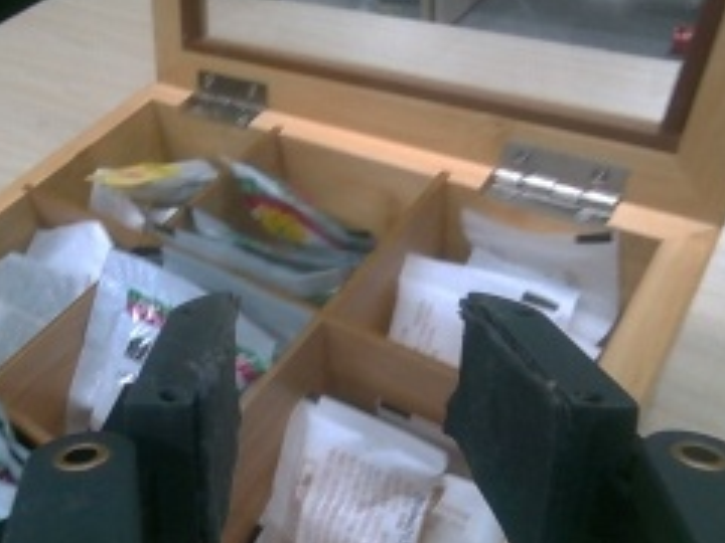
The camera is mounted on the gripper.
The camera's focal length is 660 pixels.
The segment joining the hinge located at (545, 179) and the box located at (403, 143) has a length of 2 inches.
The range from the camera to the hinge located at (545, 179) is 8 inches.
